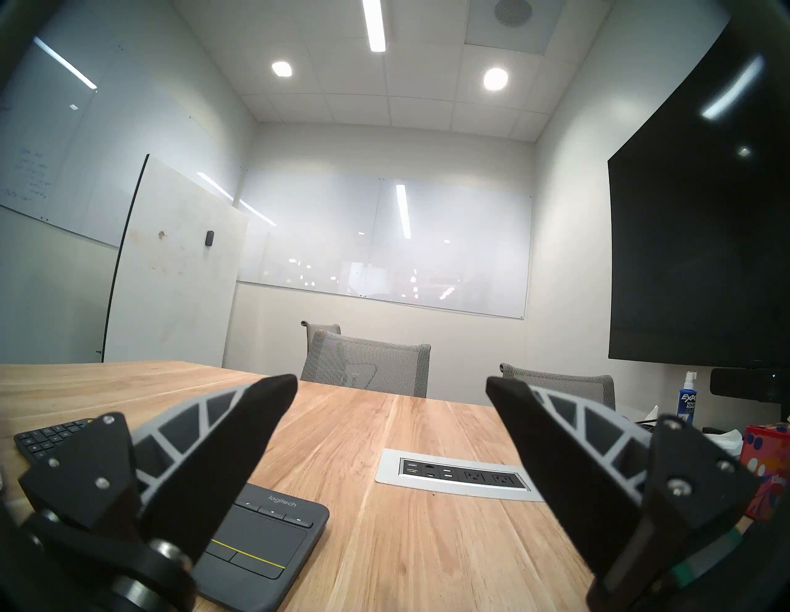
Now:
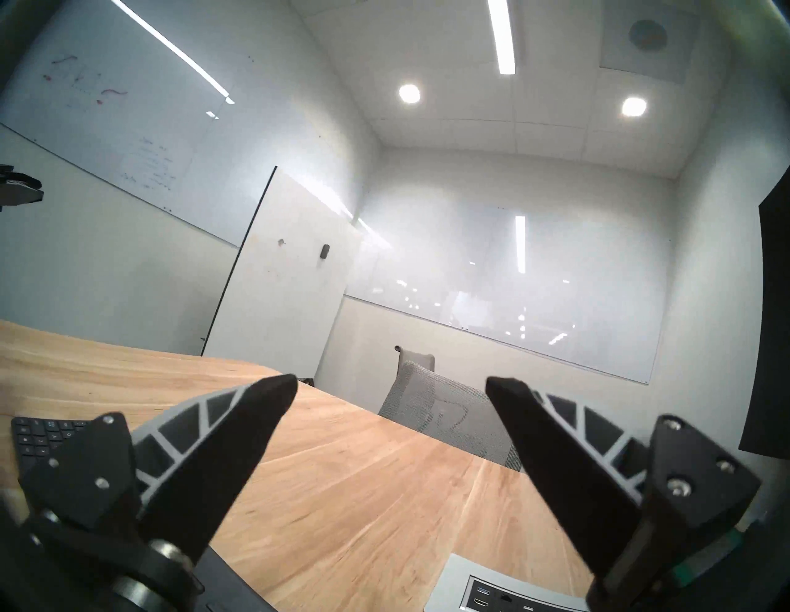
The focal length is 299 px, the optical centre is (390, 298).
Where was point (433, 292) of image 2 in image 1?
[329, 265]
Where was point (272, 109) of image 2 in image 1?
[141, 96]
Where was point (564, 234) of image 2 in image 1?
[440, 199]
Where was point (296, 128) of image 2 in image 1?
[166, 111]
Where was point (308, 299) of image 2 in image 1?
[201, 290]
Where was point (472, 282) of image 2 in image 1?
[365, 251]
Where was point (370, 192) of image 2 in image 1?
[248, 171]
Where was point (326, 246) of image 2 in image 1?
[210, 232]
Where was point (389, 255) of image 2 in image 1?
[279, 234]
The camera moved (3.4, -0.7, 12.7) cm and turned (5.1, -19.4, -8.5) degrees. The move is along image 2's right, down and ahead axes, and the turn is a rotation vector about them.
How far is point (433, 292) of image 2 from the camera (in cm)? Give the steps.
In image 1: (329, 265)
Lens distortion: small
Corrected for the turn = (329, 265) rotated by (-5.1, 19.4, 8.5) degrees = (435, 291)
Disparity in x = 435 - 433 = 2 px, too small to triangulate
Depth by eye ~ 284.1 cm
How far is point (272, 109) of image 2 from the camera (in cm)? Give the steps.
In image 1: (141, 96)
Lens distortion: too large to triangulate
Depth by eye ~ 211.7 cm
